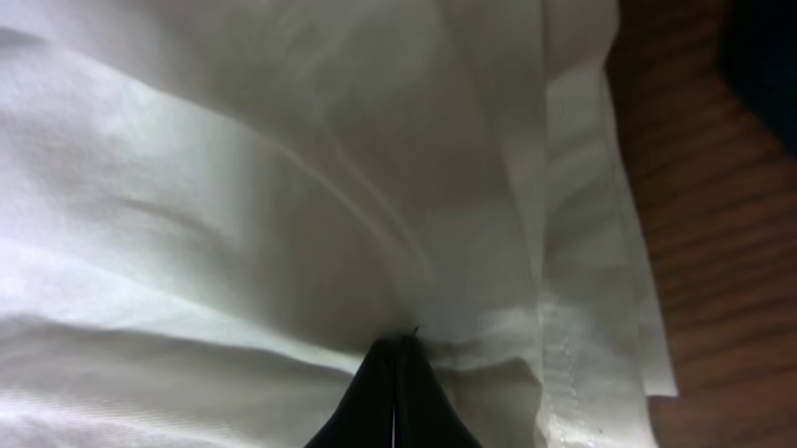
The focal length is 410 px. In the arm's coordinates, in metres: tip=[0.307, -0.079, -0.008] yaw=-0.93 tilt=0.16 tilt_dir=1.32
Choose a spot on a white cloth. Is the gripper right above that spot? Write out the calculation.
White cloth: pixel (311, 173)
Going straight down, the gripper lands at: (395, 358)
Offset right in the picture ≈ -0.018 m
Offset up in the picture ≈ 0.046 m
Picture right, in the arm's axes = (cos(yaw), sin(yaw)) = (cos(-0.93), sin(-0.93)) = (0.598, -0.802)
Picture up, in the arm's axes = (-sin(yaw), cos(yaw)) = (0.802, 0.598)
Move = offset right × picture right + offset up × picture up = -0.018 × (0.598, -0.802) + 0.046 × (0.802, 0.598) = (0.026, 0.042) m
Target = tip + move = (0.307, -0.079) + (0.026, 0.042) = (0.333, -0.037) m
Distance to move = √(0.026² + 0.042²) = 0.049 m
Lined up (within 0.02 m)? 0.049 ≥ 0.02, so no
